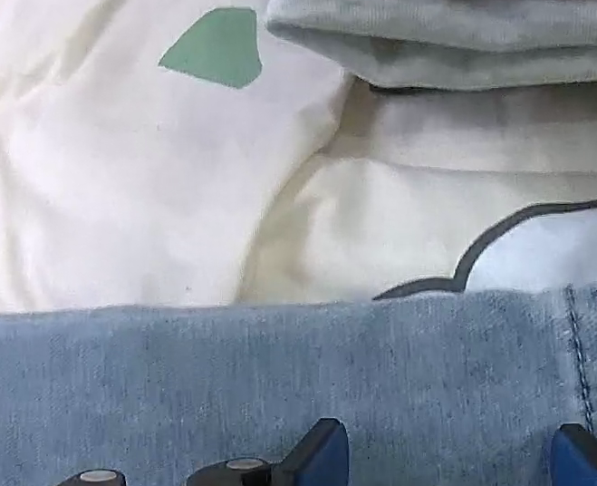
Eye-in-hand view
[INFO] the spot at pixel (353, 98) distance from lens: 22 cm
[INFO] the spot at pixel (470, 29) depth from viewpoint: 15 cm
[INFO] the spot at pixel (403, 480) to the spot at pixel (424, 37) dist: 11 cm
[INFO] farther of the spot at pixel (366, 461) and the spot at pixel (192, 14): The spot at pixel (192, 14)
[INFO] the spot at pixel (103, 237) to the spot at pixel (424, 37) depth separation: 7 cm
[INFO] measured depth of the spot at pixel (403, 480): 15 cm
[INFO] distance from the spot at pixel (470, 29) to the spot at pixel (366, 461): 11 cm
